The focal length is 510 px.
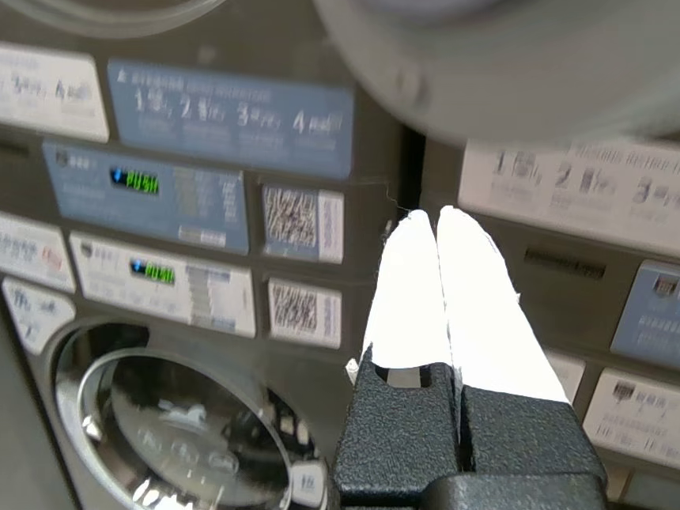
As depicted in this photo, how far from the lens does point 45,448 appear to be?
120.2cm

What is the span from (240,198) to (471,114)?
0.414 meters

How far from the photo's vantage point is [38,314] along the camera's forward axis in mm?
890

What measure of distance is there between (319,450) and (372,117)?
1.765ft

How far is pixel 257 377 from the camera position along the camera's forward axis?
0.783m

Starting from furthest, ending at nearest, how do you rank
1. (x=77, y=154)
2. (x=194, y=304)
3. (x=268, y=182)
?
(x=194, y=304)
(x=77, y=154)
(x=268, y=182)

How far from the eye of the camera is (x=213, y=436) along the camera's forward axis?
90.7 centimetres

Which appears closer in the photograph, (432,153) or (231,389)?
(432,153)

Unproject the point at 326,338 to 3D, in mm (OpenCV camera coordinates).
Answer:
(-17, 113, 706)

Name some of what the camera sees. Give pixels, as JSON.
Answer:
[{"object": "open door", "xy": [579, 49]}]

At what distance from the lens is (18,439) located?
46.22 inches

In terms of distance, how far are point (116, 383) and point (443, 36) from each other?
0.876 metres

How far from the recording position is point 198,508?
1.026 meters

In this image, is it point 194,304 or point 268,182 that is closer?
point 268,182

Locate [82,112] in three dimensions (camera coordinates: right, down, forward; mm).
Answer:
(-302, -169, 641)

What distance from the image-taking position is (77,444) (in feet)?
3.449

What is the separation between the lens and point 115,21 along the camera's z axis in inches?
22.74

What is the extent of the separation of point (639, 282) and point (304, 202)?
363 millimetres
